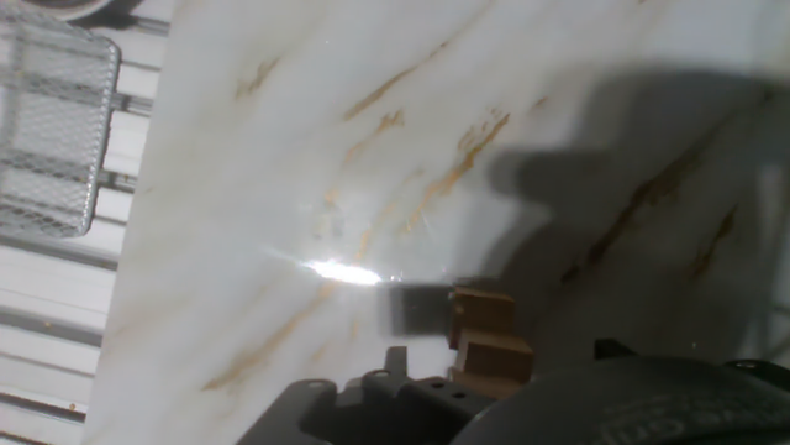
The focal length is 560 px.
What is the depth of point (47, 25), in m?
0.315
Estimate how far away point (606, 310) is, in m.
0.311
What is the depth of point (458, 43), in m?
0.312
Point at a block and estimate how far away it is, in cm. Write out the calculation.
Pixel: (484, 309)
Endpoints: (451, 318), (512, 323)
Size in the image = sqrt((512 - 451)**2 + (323 - 318)**2) = 61 px
Real size ~ 3.1 cm
Distance from the camera = focal length * real size / size in the image = 560 * 3.1 / 61 = 28.5 cm
